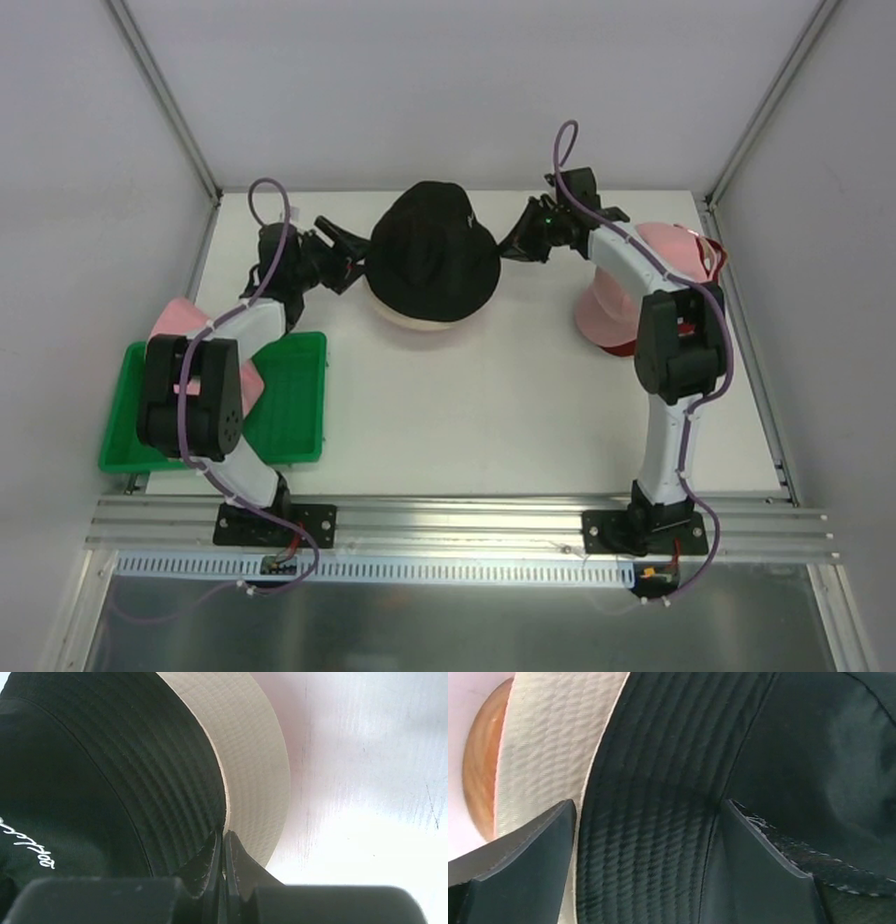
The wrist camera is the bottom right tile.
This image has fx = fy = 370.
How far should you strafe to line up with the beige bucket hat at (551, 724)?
Left by 34 mm.
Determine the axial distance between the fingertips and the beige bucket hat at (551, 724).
About 30 mm.
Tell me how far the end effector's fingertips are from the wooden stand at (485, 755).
About 137 mm.
